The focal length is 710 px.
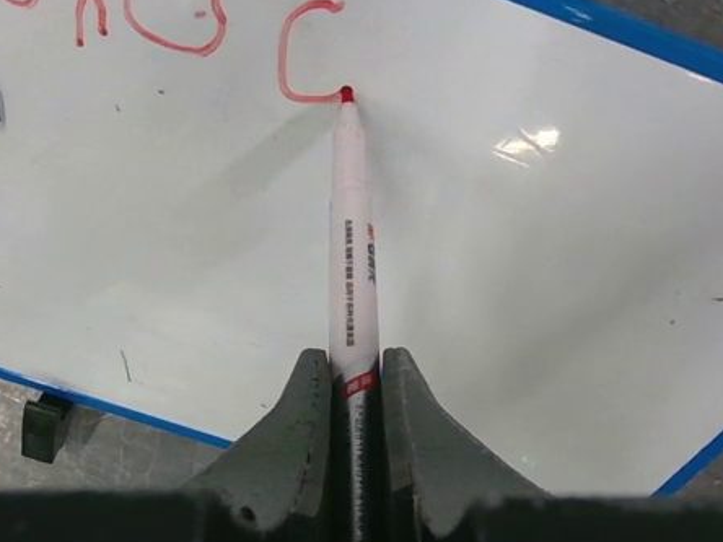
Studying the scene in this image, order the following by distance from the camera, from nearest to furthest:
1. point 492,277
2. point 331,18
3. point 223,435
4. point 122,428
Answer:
point 331,18, point 492,277, point 223,435, point 122,428

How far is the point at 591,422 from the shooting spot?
23.8 centimetres

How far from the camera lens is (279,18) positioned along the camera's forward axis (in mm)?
171

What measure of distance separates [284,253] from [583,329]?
0.310ft

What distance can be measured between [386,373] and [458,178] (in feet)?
0.266

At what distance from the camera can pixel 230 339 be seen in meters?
0.247

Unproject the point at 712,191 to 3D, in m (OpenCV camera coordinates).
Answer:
(0.091, -0.021, 0.180)

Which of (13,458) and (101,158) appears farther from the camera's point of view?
(13,458)

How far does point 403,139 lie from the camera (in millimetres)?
185

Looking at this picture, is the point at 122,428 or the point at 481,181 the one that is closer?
the point at 481,181

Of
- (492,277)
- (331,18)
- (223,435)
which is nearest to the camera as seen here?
(331,18)

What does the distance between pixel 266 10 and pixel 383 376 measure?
0.098 meters

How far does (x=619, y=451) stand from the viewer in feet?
0.806

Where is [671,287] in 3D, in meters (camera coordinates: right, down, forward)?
(0.088, 0.005, 0.198)

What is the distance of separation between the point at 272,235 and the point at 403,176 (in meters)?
0.046

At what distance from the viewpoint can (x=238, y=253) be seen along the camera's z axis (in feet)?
0.726

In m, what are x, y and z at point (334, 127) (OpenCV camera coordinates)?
(-0.007, -0.038, 0.187)

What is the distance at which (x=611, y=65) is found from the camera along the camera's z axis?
16.6 cm

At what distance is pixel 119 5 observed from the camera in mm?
176

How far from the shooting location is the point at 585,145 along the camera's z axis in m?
0.178

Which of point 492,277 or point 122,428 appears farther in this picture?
point 122,428

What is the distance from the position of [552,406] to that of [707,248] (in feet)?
0.248

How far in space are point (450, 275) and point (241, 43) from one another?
88mm
